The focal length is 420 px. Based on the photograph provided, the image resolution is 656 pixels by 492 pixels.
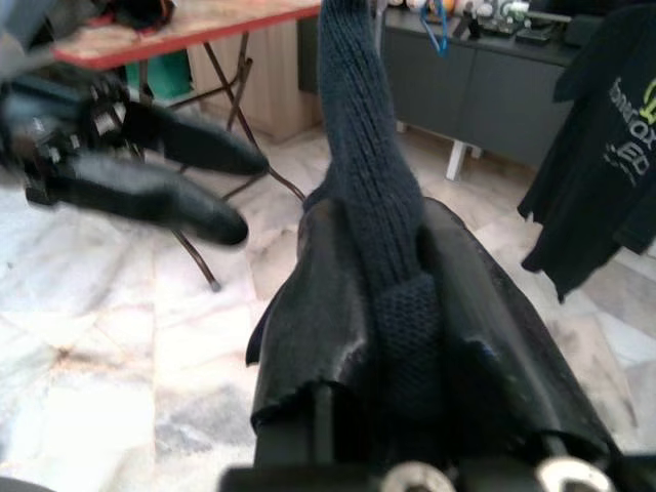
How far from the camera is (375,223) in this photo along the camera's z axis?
6.4 centimetres

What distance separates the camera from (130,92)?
20.5 centimetres

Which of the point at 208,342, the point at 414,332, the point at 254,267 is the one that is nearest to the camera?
the point at 414,332

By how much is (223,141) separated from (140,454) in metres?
0.860

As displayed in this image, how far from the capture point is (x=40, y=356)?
39.71 inches

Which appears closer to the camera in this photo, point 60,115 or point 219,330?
point 60,115

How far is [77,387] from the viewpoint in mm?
945

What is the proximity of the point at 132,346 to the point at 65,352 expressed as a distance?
163 millimetres

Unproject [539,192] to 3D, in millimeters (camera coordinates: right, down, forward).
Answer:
(540, -128, 1056)

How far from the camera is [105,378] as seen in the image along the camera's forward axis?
38.00 inches

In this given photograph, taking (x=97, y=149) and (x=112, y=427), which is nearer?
(x=97, y=149)

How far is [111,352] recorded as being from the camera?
1023mm

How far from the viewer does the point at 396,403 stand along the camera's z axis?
0.202ft

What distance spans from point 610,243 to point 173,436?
3.299 ft

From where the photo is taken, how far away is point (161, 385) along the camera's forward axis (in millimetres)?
955

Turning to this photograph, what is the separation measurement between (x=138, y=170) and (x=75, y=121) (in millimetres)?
38

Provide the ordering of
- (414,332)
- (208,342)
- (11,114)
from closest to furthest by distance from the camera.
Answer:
(414,332) < (11,114) < (208,342)

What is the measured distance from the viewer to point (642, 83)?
2.373ft

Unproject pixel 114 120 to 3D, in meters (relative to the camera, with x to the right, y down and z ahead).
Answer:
(-0.101, -0.057, 0.192)

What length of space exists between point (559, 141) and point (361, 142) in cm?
104.5

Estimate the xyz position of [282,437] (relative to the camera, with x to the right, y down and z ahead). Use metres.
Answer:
(-0.007, 0.031, 0.065)

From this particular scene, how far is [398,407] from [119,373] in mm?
1089

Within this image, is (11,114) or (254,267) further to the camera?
(254,267)
